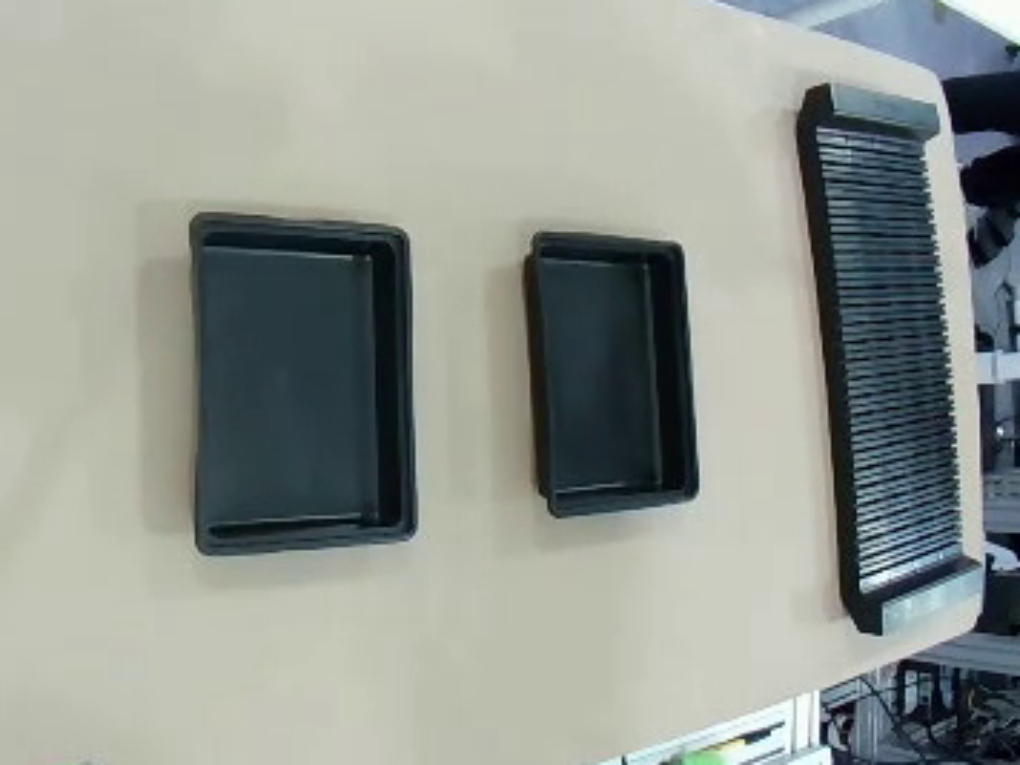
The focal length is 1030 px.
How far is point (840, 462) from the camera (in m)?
0.839
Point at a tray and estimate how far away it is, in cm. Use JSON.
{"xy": [305, 459], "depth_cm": 61.9}
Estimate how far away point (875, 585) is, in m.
0.850
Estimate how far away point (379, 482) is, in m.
0.640
